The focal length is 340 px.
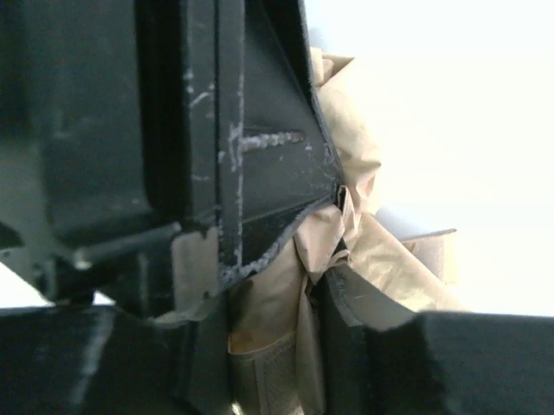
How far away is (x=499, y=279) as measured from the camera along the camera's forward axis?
20.2cm

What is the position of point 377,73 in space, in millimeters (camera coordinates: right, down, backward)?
(46, -61, -154)

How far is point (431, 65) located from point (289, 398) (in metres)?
0.16

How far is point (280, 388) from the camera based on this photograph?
10.0 centimetres

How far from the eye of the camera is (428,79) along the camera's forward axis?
0.531 ft

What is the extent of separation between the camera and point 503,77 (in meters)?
0.17

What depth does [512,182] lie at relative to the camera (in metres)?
0.19

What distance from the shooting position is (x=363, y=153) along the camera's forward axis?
13.5 cm

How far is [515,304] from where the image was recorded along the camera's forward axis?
209 millimetres

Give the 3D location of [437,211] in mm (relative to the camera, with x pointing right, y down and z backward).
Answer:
(86, 3, -181)

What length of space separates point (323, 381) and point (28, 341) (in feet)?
0.28

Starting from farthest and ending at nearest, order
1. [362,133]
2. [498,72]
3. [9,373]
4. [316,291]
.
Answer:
[498,72] → [362,133] → [316,291] → [9,373]

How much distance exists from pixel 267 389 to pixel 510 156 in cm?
17.6

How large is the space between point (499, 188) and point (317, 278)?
0.14 metres

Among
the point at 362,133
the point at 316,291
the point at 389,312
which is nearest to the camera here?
the point at 389,312

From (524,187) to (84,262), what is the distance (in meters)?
0.22

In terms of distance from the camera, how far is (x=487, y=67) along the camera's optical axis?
16.7 centimetres

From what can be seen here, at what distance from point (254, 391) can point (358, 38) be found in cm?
14.6

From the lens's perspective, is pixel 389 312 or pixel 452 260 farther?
pixel 452 260

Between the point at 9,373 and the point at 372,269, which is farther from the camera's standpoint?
the point at 372,269

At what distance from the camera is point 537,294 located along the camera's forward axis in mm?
211

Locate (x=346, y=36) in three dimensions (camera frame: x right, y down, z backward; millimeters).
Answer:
(30, -75, -149)
